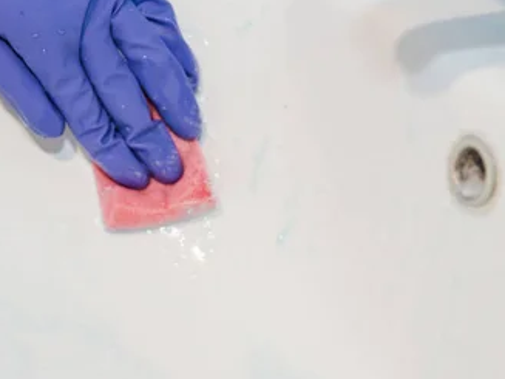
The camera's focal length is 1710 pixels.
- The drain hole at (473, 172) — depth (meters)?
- The camera is 0.713 m from the drain hole at (473, 172).
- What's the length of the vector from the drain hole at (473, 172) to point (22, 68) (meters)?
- Around 0.208 m, point to point.
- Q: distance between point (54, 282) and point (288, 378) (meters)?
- They're about 0.115 m apart.
